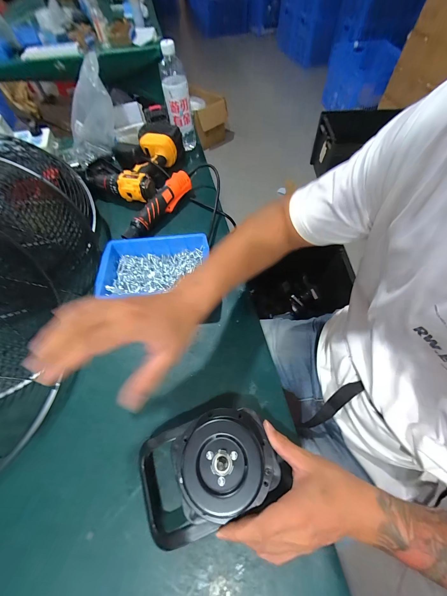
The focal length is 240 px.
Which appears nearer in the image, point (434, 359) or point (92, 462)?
point (434, 359)

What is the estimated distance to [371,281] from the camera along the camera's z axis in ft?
1.22

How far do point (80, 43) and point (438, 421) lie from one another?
2.38 m

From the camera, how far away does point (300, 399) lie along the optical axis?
0.54 m

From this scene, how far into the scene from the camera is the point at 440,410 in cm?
27.9

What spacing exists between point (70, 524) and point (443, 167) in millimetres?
558

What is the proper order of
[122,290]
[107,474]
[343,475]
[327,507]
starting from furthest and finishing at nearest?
[122,290] > [107,474] > [343,475] > [327,507]

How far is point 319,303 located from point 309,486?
93.1 cm

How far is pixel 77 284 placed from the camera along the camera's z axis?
0.50 m

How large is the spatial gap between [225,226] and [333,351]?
35.6 centimetres

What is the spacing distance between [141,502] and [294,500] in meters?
0.20

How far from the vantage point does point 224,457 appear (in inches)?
10.41

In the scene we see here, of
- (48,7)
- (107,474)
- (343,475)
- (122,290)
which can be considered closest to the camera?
(343,475)

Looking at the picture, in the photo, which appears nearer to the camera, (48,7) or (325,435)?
(325,435)

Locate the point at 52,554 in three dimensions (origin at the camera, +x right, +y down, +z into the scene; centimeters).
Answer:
(-20.7, 31.0, 29.4)

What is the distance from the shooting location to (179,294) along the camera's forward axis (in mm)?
296

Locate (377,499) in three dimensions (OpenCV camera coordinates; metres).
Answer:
(0.176, 0.230, 0.278)

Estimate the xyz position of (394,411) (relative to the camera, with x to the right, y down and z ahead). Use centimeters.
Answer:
(24.4, 16.3, 34.6)

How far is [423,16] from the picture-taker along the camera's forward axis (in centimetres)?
119.7

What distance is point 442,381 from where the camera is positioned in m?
0.27

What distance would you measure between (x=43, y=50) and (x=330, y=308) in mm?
2263

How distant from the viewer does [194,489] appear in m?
0.26

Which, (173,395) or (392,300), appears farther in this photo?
(173,395)
